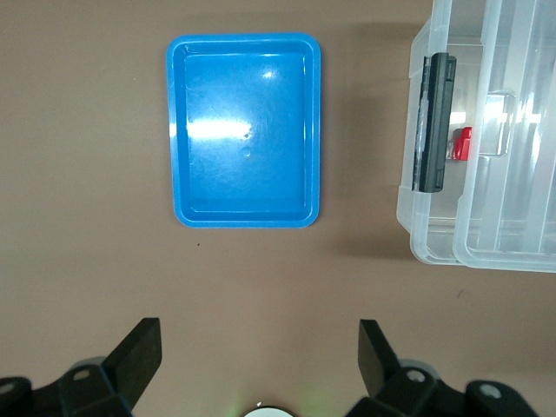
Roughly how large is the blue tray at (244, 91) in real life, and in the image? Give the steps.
Actual span ≈ 32.7 cm
Edges: (243, 35), (243, 227)
Apparent span = 227 − 35 = 192 px
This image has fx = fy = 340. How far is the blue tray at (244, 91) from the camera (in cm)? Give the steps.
Depth = focal length × actual span / apparent span = 340 × 32.7 / 192 = 57.9 cm
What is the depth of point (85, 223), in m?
0.652
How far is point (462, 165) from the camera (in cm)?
61.2
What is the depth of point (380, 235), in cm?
64.1
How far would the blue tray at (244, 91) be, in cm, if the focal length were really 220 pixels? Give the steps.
Depth = focal length × actual span / apparent span = 220 × 32.7 / 192 = 37.5 cm
